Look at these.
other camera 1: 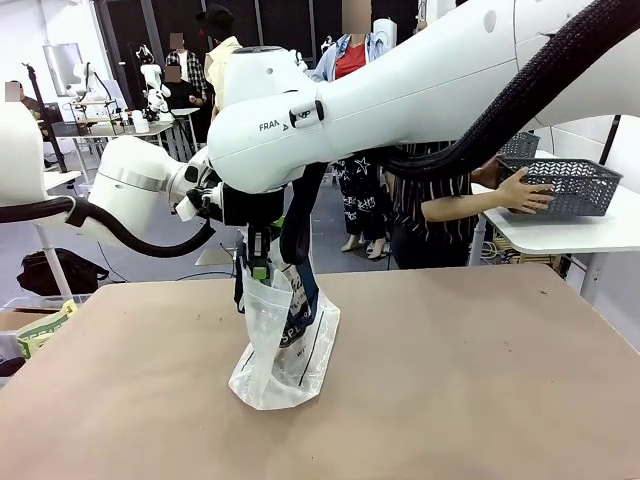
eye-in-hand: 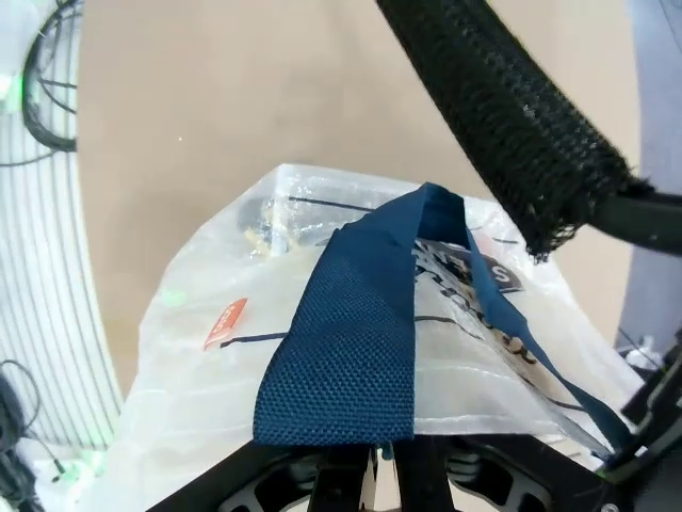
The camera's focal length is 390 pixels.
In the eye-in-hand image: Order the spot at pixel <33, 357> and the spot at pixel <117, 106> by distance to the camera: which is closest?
Between the spot at pixel <117, 106> and the spot at pixel <33, 357>, the nearer to the camera turns out to be the spot at pixel <117, 106>.

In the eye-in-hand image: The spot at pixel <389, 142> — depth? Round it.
The spot at pixel <389, 142> appears at a camera distance of 33 centimeters.

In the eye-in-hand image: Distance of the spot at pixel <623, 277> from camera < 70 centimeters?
yes

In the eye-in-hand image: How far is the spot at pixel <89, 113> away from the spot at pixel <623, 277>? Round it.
Between the spot at pixel <89, 113> and the spot at pixel <623, 277>, the distance is 59 centimeters.

